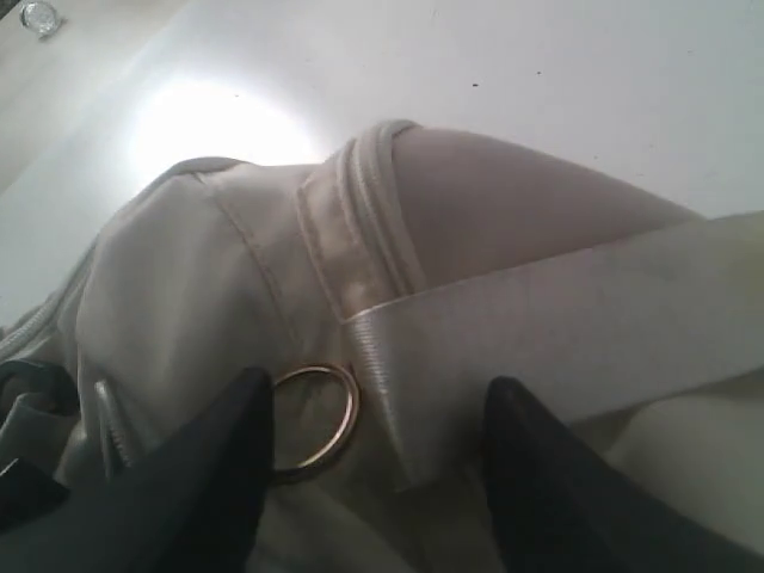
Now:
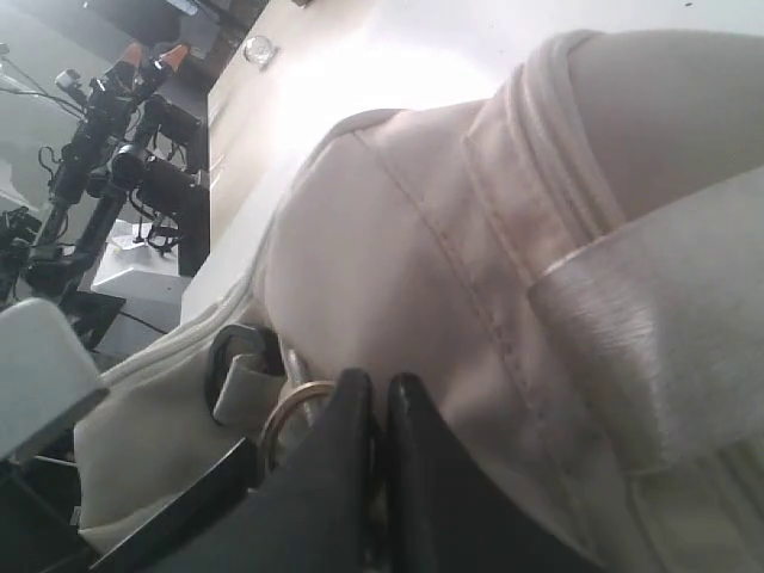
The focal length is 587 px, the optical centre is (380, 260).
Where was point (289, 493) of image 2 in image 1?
on the gripper
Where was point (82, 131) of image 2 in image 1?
out of view
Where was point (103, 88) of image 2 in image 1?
out of view
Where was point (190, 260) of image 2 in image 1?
out of view
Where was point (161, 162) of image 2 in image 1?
out of view
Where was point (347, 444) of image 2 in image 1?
on the gripper
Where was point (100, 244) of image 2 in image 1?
out of view
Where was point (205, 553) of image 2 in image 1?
on the gripper
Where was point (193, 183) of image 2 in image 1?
out of view
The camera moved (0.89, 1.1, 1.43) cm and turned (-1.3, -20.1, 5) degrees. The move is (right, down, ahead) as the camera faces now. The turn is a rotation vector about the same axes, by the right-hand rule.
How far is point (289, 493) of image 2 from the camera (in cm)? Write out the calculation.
In image 1: it moves with the camera, so can't triangulate
Depth by eye ≈ 7.4 cm
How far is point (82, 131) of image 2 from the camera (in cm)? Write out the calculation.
In image 1: out of view, so can't triangulate
Depth by eye ≈ 114.6 cm
